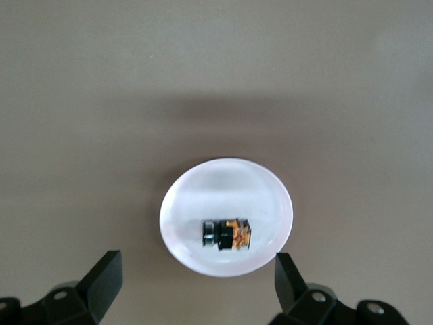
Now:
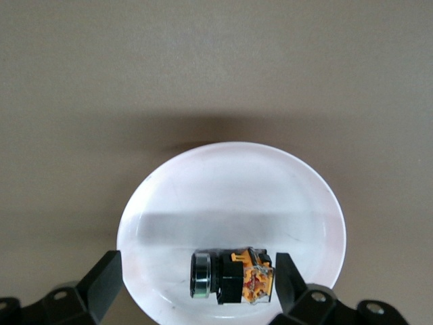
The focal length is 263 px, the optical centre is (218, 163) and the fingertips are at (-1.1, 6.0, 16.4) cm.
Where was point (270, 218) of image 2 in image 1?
[249, 200]
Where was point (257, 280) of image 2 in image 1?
[241, 237]
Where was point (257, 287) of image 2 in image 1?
[241, 240]
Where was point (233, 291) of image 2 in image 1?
[227, 243]
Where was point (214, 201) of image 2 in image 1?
[215, 190]
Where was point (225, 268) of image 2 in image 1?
[222, 230]
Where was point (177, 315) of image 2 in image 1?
[194, 259]
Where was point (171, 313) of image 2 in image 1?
[190, 258]
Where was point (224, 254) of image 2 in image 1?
[222, 222]
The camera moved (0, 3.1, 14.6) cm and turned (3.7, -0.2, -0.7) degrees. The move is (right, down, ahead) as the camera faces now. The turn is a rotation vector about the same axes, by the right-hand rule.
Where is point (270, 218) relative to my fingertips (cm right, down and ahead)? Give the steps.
Match in image 1: (249, 200)
Lens distortion: small
With the camera's turn undone = (249, 200) rotated by (-3.7, 0.2, 0.7) degrees = (250, 218)
Disparity in x = 250 − 270 = -20 px
Pixels from centre = 250 − 218 = 32 px
Depth = (focal length × move right − pixels from centre × move ahead) ÷ disparity = (263 × 0 − 32 × 14.6) ÷ (-20) = (0 − 467.2) ÷ (-20) = -467.2 ÷ (-20) = 23.4 cm
Right of the camera = (x − centre x) × depth ÷ focal length = (270 − 218) × 23.4 ÷ 263 = 4.6 cm
Down from the camera = (y − centre y) × depth ÷ focal length = (218 − 163) × 23.4 ÷ 263 = 4.9 cm
From the fingertips = (right, down, depth) − fingertips = (4.6, 4.9, 23.4) − (-1.1, 6.0, 16.4) = (5.7, -1.1, 7.0) cm
Is that point where the fingertips would close? no
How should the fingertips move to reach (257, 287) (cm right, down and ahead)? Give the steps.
Match in image 1: (241, 240)
Lens distortion: small
With the camera's turn undone = (241, 240) rotated by (-3.7, 0.2, 0.7) degrees = (241, 259)
Disparity in y = 259 − 287 = -28 px
Pixels from centre = 259 − 163 = 96 px
Depth = (focal length × move down − pixels from centre × move ahead) ÷ disparity = (263 × 3.1 − 96 × 14.6) ÷ (-28) = (815.3 − 1401.6) ÷ (-28) = -586.3 ÷ (-28) = 20.9 cm
Right of the camera = (x − centre x) × depth ÷ focal length = (257 − 218) × 20.9 ÷ 263 = 3.1 cm
Down from the camera = (y − centre y) × depth ÷ focal length = (287 − 163) × 20.9 ÷ 263 = 9.9 cm
From the fingertips = (right, down, depth) − fingertips = (3.1, 9.9, 20.9) − (-1.1, 6.0, 16.4) = (4.2, 3.9, 4.5) cm
Is that point where the fingertips would close? no
